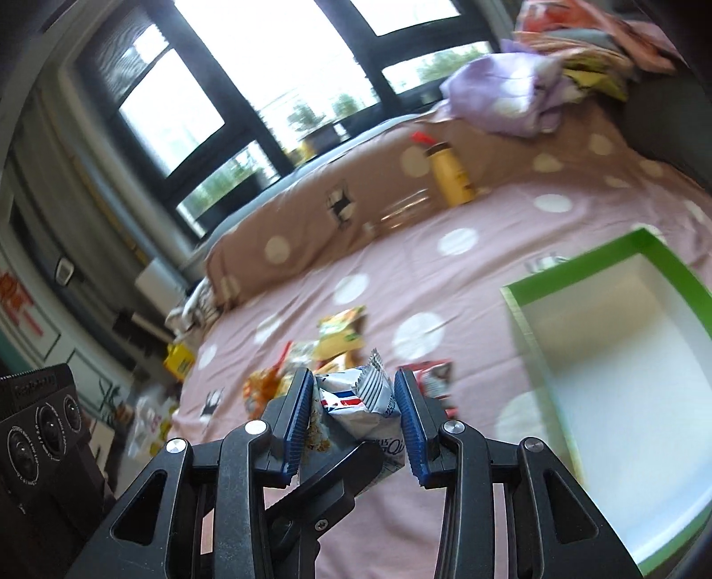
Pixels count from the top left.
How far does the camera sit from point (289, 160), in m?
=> 1.13
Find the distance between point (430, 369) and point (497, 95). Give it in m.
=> 0.56
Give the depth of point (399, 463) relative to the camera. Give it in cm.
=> 10
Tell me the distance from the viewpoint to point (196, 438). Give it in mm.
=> 406
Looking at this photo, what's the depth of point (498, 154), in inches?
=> 19
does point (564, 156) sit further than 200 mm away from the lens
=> Yes
